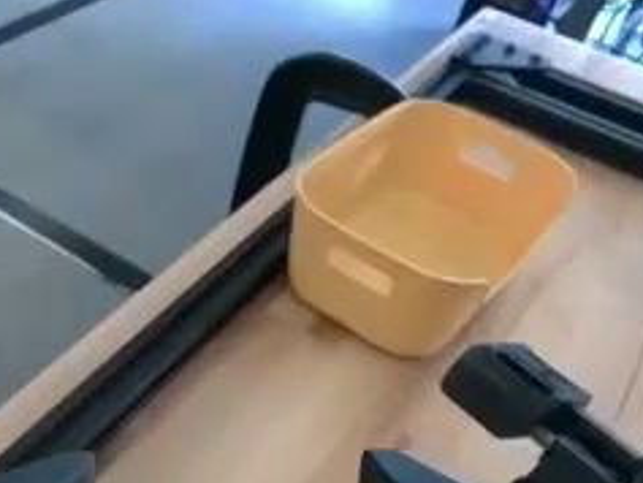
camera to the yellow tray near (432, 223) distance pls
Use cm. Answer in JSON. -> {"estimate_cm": 52.7}
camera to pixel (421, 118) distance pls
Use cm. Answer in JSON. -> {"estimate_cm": 52.5}
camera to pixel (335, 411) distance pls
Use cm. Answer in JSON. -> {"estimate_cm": 39.9}
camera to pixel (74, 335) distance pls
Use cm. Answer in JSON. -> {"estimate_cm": 150.8}
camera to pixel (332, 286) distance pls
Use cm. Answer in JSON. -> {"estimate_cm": 42.9}
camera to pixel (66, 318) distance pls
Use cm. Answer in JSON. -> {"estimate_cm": 153.7}
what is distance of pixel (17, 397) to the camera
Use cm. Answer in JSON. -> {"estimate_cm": 34.2}
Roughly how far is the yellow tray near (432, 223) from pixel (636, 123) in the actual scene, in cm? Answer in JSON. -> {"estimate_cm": 23.6}
